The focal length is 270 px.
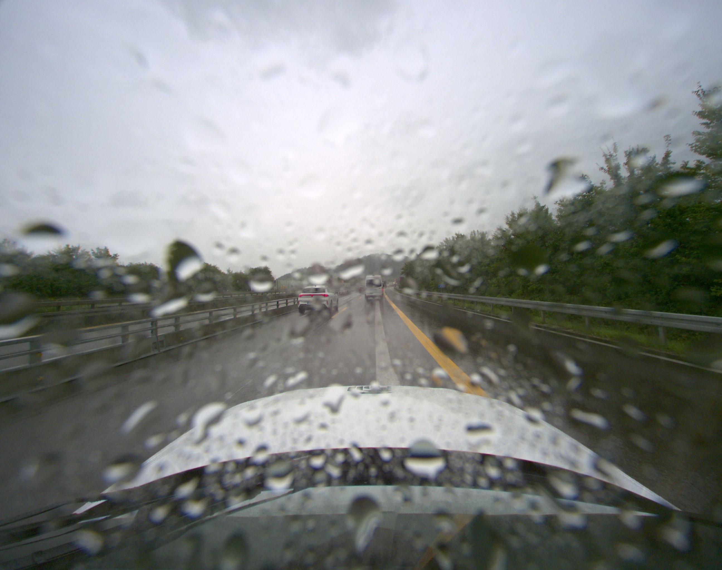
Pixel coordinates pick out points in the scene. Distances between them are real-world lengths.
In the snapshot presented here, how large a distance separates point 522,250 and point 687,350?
13.4m

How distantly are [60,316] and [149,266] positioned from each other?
149ft

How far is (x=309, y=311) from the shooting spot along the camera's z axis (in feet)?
46.2

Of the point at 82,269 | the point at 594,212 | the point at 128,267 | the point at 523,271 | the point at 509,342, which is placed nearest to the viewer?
the point at 509,342

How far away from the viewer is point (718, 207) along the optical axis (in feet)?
26.4

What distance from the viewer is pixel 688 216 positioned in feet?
27.7

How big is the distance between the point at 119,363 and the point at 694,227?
53.5 feet

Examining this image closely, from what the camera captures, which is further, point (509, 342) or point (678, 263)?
point (678, 263)

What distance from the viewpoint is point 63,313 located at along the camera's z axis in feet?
36.1

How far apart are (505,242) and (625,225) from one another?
28.2 ft

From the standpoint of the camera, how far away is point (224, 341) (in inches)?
340

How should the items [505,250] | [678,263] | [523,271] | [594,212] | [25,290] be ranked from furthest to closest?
[25,290], [505,250], [523,271], [594,212], [678,263]

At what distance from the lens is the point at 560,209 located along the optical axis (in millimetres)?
13888

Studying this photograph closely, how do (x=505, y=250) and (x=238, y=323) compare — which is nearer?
(x=238, y=323)

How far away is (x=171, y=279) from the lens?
4893cm

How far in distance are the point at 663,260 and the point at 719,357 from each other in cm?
565

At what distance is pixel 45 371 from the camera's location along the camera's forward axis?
427 cm

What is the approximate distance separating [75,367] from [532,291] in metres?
21.5

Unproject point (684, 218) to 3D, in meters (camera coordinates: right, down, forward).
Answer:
(10.05, -2.01, 8.53)

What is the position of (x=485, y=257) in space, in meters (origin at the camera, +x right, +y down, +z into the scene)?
(10.70, -2.26, 24.26)

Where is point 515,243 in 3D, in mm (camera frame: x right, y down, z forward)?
(10290, -2711, 18603)

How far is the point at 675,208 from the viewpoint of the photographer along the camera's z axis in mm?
9457

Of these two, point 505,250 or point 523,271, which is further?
point 505,250
